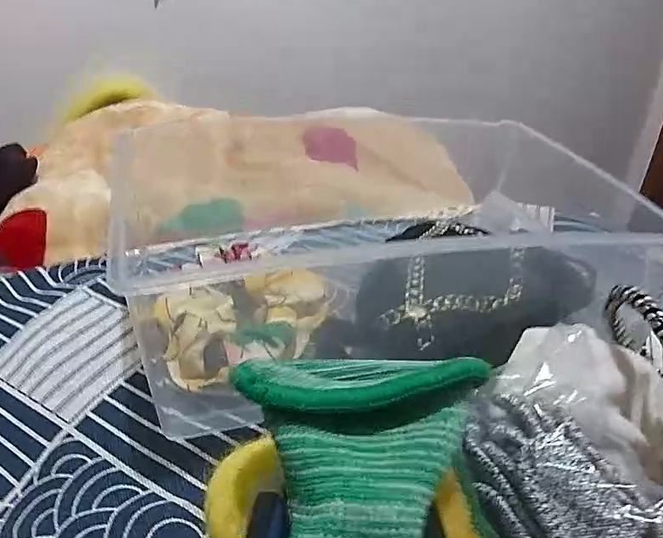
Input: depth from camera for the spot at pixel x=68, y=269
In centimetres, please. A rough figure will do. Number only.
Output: 29
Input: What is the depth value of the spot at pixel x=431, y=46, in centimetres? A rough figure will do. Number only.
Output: 159
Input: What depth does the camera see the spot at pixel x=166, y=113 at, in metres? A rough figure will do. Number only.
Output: 0.74
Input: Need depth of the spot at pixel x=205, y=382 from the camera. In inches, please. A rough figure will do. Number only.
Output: 7
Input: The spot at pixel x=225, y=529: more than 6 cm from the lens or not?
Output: Yes
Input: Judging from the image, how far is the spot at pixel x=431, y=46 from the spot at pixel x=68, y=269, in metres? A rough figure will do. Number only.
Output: 1.57
